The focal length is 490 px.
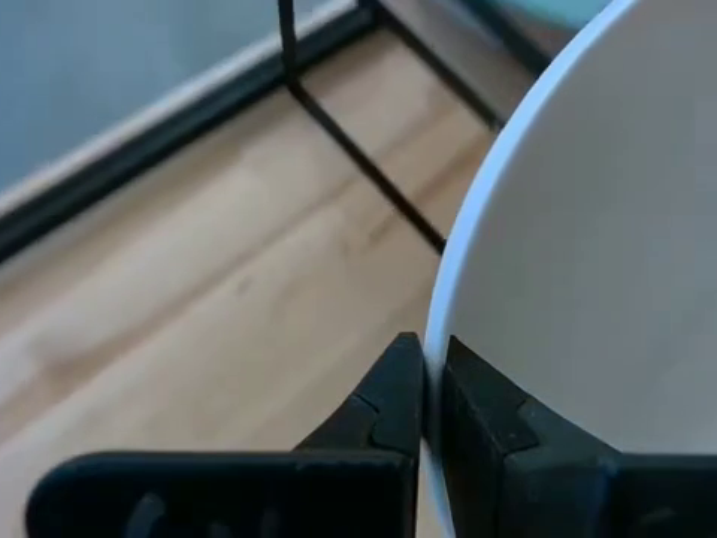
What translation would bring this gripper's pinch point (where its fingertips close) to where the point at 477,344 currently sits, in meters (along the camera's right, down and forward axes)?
(0.010, -0.003, -0.001)

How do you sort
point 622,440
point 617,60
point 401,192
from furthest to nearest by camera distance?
point 401,192 > point 622,440 > point 617,60

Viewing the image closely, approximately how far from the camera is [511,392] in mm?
75

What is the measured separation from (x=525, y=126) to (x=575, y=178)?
2.1 cm

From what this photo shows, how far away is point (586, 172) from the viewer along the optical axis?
0.107 m

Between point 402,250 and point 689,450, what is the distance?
0.746ft

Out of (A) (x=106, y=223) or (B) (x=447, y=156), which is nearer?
(A) (x=106, y=223)

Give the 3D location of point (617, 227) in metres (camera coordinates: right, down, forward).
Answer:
(0.064, -0.010, 0.116)

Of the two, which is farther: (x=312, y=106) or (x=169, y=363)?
(x=312, y=106)

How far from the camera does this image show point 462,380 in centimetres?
8.0

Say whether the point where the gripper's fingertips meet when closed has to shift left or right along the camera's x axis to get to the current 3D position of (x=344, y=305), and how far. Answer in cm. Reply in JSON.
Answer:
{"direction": "left", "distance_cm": 2.6}

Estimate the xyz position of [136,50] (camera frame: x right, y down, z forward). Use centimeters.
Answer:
(-56.2, -55.6, 126.0)

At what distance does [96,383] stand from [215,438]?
0.265ft

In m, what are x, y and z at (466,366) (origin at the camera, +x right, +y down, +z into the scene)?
(0.020, 0.018, 0.086)

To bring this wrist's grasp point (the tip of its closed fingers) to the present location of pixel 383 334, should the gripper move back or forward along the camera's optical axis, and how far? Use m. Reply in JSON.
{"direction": "forward", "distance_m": 0.216}

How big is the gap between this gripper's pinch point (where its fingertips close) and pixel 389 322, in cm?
21.9

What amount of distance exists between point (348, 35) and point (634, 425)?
354 millimetres

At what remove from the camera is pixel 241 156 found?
1.171ft

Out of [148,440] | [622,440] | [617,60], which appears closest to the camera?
[617,60]

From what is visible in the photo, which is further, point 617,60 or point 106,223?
point 106,223

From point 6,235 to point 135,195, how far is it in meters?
0.079

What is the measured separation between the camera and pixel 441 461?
8.9 cm

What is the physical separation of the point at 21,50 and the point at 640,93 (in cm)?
151.5

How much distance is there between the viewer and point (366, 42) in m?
0.397

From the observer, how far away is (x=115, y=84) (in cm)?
121.4

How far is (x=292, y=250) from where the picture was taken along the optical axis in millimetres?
338

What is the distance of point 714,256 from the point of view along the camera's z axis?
126 mm
